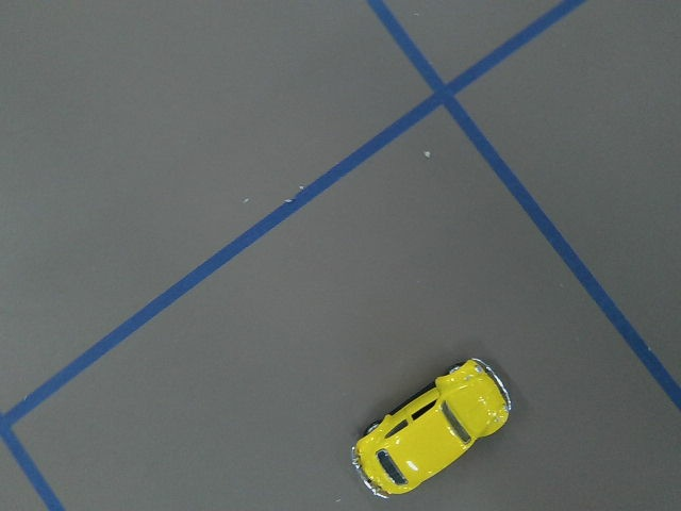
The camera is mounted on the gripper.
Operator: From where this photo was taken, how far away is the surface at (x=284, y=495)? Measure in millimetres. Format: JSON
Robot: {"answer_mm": 343}
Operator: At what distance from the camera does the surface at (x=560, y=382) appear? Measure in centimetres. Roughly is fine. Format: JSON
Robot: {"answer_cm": 33}
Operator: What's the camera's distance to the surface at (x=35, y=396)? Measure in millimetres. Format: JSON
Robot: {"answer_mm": 359}
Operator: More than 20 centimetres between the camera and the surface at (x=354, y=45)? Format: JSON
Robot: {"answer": true}
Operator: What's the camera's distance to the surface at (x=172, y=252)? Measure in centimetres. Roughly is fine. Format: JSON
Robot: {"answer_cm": 35}
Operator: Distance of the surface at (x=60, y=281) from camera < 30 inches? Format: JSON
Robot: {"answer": true}
